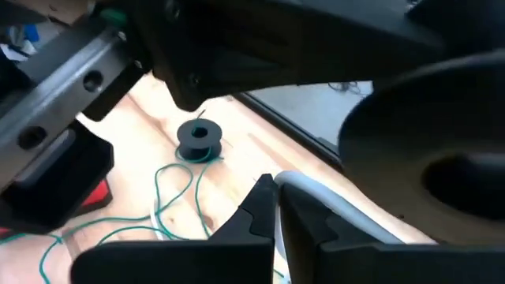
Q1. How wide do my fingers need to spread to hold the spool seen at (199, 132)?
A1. I'd say 2.3 inches.

